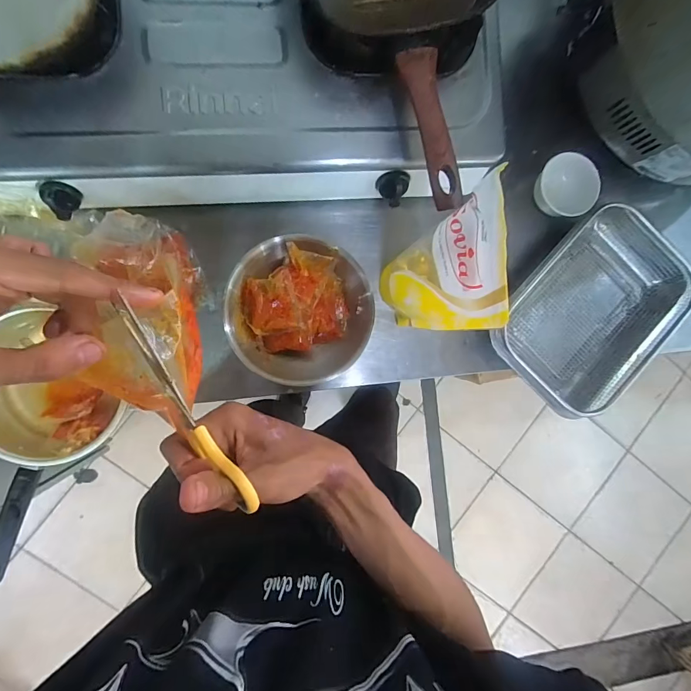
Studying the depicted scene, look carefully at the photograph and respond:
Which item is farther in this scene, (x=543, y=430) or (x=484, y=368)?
(x=543, y=430)

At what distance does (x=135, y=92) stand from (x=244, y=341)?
1.023 ft

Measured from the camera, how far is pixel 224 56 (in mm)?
455

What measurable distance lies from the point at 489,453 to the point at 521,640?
0.71 m

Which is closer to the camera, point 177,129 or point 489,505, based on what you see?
point 177,129

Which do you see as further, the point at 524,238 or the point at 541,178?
the point at 524,238

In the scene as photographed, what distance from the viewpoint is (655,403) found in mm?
1558

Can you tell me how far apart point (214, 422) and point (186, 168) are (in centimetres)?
34.7

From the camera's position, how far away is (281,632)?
0.28 m

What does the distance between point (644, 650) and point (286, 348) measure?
74.22 inches

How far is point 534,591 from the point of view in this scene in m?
1.44

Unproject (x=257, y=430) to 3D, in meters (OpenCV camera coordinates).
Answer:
(-0.061, 0.059, 0.272)

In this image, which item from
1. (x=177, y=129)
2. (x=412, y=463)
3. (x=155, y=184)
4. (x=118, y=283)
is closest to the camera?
(x=118, y=283)

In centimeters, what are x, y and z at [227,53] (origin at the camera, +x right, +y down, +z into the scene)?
(-13.6, -33.8, 45.5)

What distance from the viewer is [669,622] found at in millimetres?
1475

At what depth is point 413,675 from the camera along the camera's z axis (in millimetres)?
276

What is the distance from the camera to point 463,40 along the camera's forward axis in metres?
0.48

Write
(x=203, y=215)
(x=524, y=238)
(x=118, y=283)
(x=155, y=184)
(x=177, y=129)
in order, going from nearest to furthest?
(x=118, y=283), (x=177, y=129), (x=155, y=184), (x=203, y=215), (x=524, y=238)

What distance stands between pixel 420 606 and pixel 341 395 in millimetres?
1024

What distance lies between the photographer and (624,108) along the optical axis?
547 mm

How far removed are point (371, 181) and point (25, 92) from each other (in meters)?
0.41

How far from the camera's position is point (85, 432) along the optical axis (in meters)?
0.49

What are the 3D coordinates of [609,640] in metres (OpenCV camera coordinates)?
(0.991, 1.110, 1.481)
